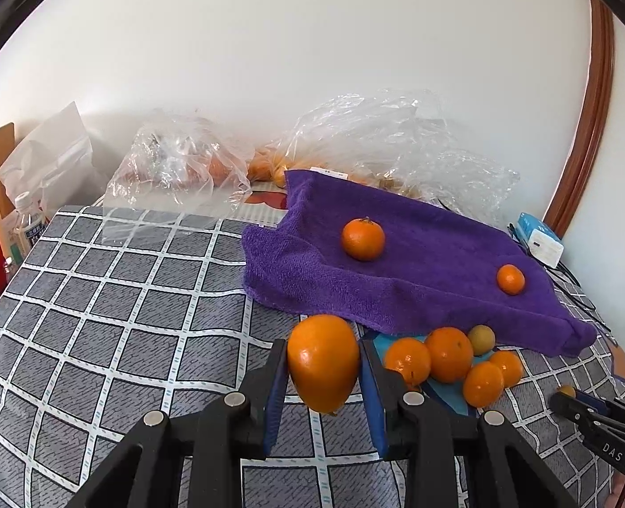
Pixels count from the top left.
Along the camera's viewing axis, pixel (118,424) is 3.8 inches out.
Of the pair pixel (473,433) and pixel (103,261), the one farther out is pixel (103,261).
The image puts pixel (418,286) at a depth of 7.3 inches.
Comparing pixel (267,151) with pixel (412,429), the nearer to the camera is pixel (412,429).
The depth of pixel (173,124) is 12.0 inches.
